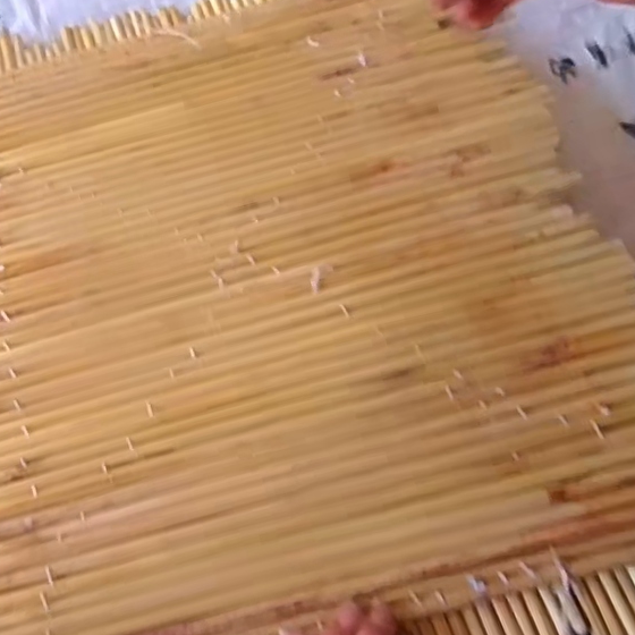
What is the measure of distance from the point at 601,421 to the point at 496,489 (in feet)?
0.232

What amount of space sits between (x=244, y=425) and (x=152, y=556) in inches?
3.37

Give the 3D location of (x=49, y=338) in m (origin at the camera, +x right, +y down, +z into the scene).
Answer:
(-0.163, 0.013, 0.375)

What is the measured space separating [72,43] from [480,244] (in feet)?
1.101

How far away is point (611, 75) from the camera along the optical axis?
1.835 feet

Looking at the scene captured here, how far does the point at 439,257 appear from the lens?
1.412ft

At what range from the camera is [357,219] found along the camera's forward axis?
43.6 cm

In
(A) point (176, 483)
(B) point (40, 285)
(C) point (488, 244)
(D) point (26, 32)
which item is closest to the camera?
(A) point (176, 483)

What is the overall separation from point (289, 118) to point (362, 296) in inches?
5.62

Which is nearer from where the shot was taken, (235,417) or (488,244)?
(235,417)

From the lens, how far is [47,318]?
0.380 m

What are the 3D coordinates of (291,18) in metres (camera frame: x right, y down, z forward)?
(-0.023, -0.225, 0.503)

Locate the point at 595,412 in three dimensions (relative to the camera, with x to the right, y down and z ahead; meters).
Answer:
(0.144, 0.051, 0.402)

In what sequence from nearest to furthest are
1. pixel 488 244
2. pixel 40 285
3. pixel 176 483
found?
pixel 176 483
pixel 40 285
pixel 488 244

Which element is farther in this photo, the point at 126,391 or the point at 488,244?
the point at 488,244

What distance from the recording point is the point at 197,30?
1.613 ft

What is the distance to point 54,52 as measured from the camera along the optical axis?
48.1cm

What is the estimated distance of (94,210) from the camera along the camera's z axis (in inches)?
16.31

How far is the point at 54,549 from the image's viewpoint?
1.067 ft

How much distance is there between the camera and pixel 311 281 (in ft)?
1.348

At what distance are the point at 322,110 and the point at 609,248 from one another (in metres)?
0.198

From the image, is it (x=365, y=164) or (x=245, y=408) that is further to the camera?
(x=365, y=164)

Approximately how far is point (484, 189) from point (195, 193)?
0.609 feet
